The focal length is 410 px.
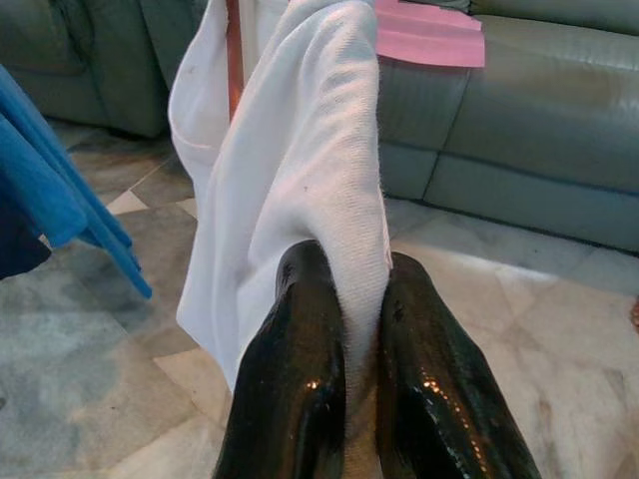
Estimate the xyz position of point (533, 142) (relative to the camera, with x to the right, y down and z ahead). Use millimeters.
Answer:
(455, -206, 867)

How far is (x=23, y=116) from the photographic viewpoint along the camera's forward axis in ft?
1.72

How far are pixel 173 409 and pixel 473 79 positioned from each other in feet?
2.88

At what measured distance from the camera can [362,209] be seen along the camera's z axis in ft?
0.25

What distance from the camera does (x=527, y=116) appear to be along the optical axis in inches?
32.87

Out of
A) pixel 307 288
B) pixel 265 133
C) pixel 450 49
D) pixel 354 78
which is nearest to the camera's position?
pixel 307 288

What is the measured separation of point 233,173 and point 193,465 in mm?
711

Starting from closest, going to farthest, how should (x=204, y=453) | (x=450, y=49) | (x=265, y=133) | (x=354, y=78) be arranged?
(x=354, y=78) < (x=265, y=133) < (x=204, y=453) < (x=450, y=49)

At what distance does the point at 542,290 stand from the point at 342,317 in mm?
1071

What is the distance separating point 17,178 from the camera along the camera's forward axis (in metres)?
0.52

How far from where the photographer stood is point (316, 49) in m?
0.11

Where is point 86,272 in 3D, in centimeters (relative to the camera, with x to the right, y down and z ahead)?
(-55.3, 8.3, 93.9)

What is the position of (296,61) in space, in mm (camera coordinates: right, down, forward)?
(-8, -52, 119)

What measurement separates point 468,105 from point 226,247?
2.725 ft

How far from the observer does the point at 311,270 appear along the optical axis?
0.07m

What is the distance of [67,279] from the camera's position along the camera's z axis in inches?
36.31

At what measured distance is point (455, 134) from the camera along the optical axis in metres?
0.90

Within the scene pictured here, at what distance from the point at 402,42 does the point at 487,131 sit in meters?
0.27

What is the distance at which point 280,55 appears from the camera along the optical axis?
124 mm

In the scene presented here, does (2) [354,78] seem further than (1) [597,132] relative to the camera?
No

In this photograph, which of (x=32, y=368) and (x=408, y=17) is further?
(x=408, y=17)

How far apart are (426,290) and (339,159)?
0.108 feet

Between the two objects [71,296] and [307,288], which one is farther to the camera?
[71,296]
